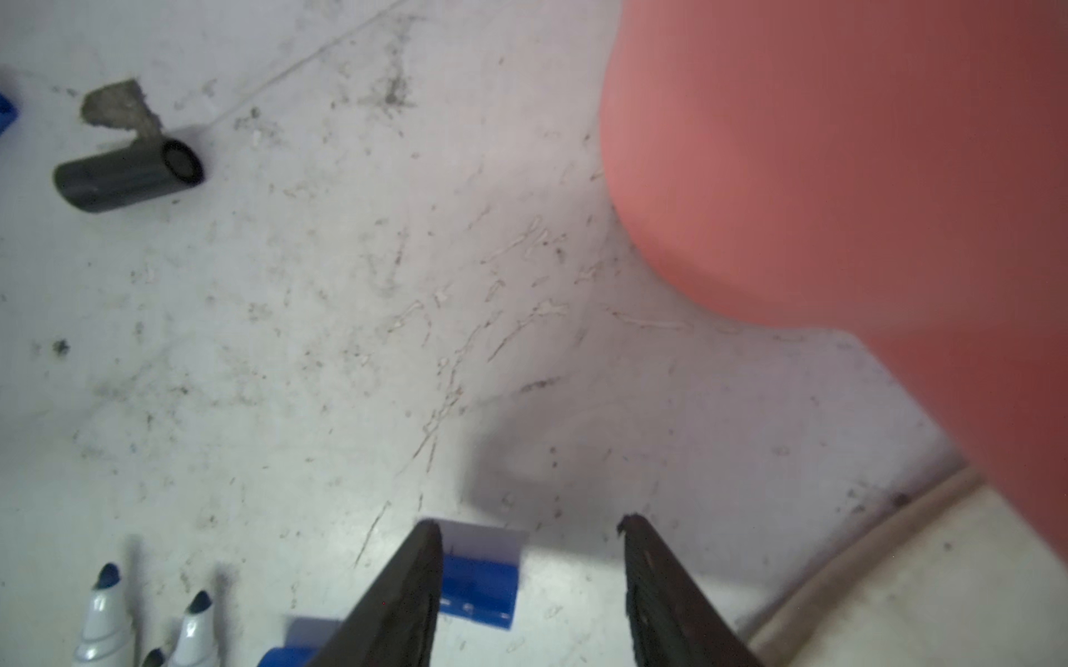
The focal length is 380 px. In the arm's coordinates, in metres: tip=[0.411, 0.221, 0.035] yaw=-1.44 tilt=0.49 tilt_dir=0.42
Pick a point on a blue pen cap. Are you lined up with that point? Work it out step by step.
Blue pen cap: at (480, 582)
Going straight down, the gripper lands at: (530, 511)
Gap right in the picture ≈ -0.014 m
Gap up in the picture ≈ -0.018 m
Picture right, in the arm's axes = (cos(yaw), sin(yaw)) = (cos(-1.44), sin(-1.44)) = (0.130, -0.991)
Picture up, in the arm's axes = (-sin(yaw), cos(yaw)) = (0.991, 0.130)
Move = gap right × picture right + gap up × picture up = -0.014 × (0.130, -0.991) + (-0.018) × (0.991, 0.130) = (-0.020, 0.012) m
Goal = tip + move = (0.411, 0.221) + (-0.020, 0.012) = (0.391, 0.233) m
Length of the move = √((-0.020)² + 0.012²) = 0.023 m
Lined up (within 0.02 m)? 0.023 ≥ 0.02, so no
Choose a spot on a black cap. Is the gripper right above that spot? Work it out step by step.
Black cap: at (127, 173)
Going straight down, the gripper lands at: (530, 511)
Gap right in the picture ≈ -0.112 m
Gap up in the picture ≈ 0.089 m
Picture right, in the arm's axes = (cos(yaw), sin(yaw)) = (cos(-1.44), sin(-1.44)) = (0.130, -0.991)
Picture up, in the arm's axes = (-sin(yaw), cos(yaw)) = (0.991, 0.130)
Move = gap right × picture right + gap up × picture up = -0.112 × (0.130, -0.991) + 0.089 × (0.991, 0.130) = (0.074, 0.123) m
Goal = tip + move = (0.411, 0.221) + (0.074, 0.123) = (0.485, 0.344) m
Length of the move = √(0.074² + 0.123²) = 0.144 m
Lined up (within 0.02 m)? 0.144 ≥ 0.02, so no
